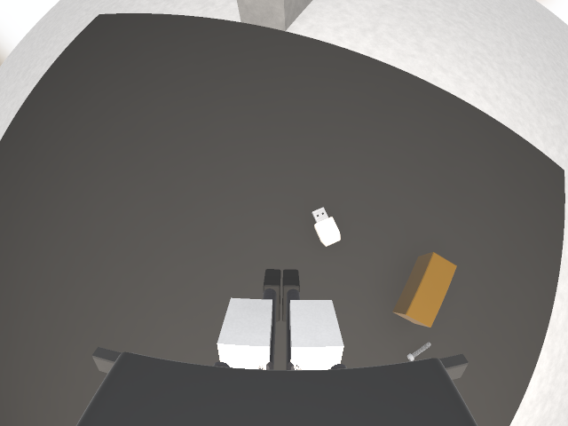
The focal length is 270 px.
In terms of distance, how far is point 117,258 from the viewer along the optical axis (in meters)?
0.258

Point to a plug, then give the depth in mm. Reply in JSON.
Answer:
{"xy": [326, 227], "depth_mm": 251}

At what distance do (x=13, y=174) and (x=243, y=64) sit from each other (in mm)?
427

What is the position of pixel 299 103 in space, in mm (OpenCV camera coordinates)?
(18, -126, 300)

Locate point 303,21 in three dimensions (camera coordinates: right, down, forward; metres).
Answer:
(0.121, -1.209, 1.445)

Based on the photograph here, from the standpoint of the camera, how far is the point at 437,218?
25.6 centimetres

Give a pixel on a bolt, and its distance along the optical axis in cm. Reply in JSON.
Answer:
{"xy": [418, 351], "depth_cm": 21.6}

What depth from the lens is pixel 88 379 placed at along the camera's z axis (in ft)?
0.721

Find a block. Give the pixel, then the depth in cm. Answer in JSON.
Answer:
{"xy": [425, 289], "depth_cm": 20.5}

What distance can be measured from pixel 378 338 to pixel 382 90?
280mm

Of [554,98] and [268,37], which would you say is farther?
[554,98]

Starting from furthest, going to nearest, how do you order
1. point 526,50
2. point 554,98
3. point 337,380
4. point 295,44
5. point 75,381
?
1. point 526,50
2. point 554,98
3. point 295,44
4. point 75,381
5. point 337,380

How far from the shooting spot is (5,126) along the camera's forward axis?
142.4cm

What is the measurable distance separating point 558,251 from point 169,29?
0.675 meters

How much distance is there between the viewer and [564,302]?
2.951ft

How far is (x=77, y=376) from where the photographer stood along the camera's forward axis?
0.220m

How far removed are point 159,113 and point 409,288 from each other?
13.53 inches

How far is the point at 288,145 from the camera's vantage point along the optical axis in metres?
0.285

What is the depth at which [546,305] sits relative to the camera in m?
0.218

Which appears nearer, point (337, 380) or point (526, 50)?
point (337, 380)
